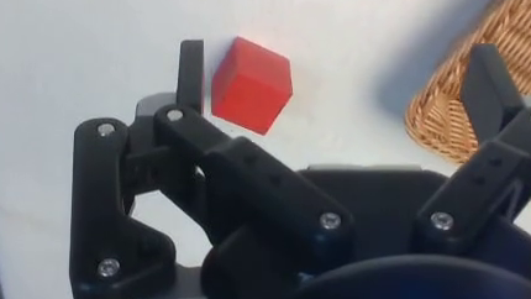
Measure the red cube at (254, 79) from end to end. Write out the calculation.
Actual span ~ 6.8 cm
Edge pixels: (235, 124), (268, 49)
Span in the image = sqrt((268 - 235)**2 + (124 - 49)**2) = 82 px
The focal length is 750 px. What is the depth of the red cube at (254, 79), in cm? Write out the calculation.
Distance from the camera = focal length * actual span / span in the image = 750 * 6.8 / 82 = 62.2 cm
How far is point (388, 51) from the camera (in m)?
0.624
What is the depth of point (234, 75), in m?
0.581
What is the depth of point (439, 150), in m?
0.607
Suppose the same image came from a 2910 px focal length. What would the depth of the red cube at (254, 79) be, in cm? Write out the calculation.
Distance from the camera = focal length * actual span / span in the image = 2910 * 6.8 / 82 = 241.3 cm
